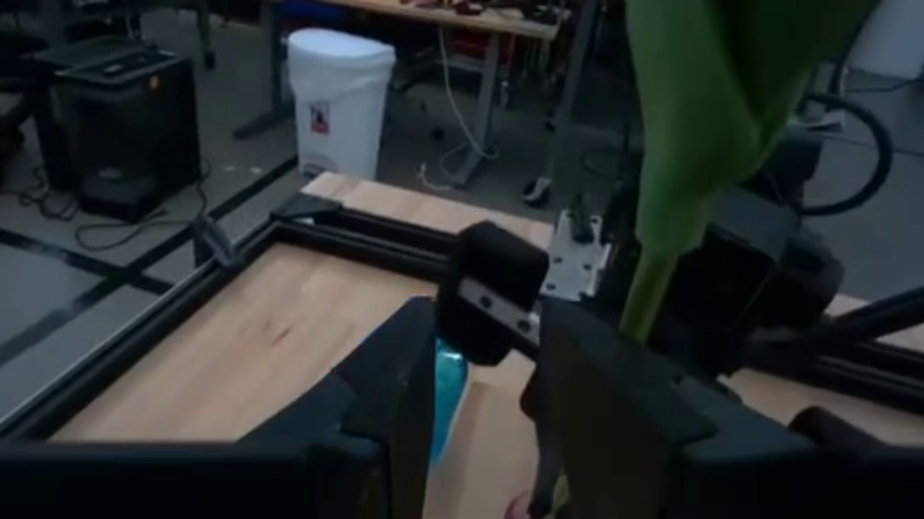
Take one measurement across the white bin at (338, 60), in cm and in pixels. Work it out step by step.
True size ≈ 36.5 cm
Edge pixels: (297, 100), (384, 107)
Apparent size = √((384 − 297)² + (107 − 100)²) = 87 px
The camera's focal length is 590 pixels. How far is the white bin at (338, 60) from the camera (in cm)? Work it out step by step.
Depth = focal length × true size / apparent size = 590 × 36.5 / 87 = 247.5 cm
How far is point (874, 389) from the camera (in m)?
0.506
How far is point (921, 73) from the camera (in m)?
5.579
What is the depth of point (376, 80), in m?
2.430
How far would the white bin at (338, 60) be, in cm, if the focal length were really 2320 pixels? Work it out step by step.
Depth = focal length × true size / apparent size = 2320 × 36.5 / 87 = 973.3 cm
